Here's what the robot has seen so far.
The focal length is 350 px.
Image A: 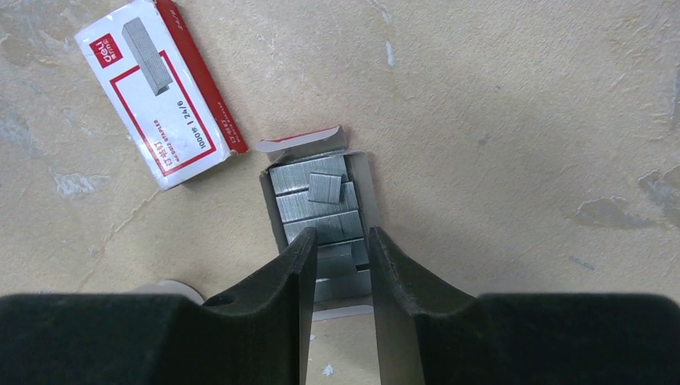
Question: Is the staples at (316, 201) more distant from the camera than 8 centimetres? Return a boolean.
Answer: True

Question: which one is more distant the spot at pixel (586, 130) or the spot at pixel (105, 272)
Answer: The spot at pixel (105, 272)

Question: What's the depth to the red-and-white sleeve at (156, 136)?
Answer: Approx. 14.1 centimetres

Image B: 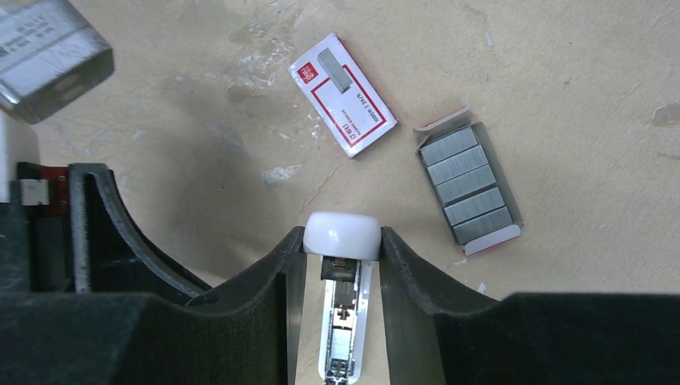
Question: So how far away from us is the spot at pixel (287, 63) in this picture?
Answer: Approx. 22.9 centimetres

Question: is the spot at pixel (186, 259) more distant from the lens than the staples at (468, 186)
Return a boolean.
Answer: True

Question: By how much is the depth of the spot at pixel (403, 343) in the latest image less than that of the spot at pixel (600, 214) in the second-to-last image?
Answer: 7.3 centimetres

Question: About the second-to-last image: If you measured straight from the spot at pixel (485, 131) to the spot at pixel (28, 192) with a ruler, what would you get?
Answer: Approx. 21.9 centimetres

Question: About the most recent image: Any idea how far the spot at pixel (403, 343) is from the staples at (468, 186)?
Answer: Approx. 15.6 centimetres

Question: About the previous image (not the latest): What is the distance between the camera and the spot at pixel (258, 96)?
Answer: Approx. 15.0 centimetres

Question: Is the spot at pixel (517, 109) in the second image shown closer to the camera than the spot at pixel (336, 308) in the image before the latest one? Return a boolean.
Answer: False

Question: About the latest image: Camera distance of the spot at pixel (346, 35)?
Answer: Approx. 22.2 centimetres

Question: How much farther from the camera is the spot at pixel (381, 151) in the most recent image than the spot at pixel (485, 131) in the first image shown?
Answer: 8.1 centimetres

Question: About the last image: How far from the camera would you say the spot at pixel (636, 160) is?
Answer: Approx. 20.6 centimetres

